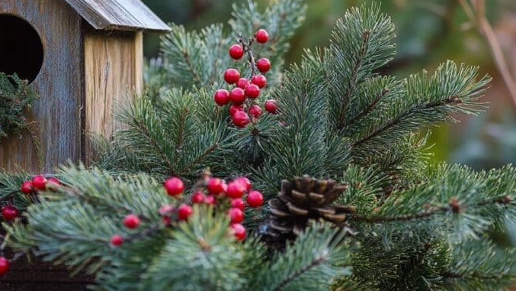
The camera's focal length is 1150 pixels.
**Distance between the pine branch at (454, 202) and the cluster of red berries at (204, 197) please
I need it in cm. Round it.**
Roughly 18 cm.

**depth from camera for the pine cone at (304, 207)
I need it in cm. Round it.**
85 cm.

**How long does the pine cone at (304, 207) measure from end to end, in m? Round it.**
About 0.07 m.

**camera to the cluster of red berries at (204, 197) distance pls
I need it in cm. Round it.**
About 81 cm from the camera.

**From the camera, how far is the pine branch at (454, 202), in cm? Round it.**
Close to 84 cm.

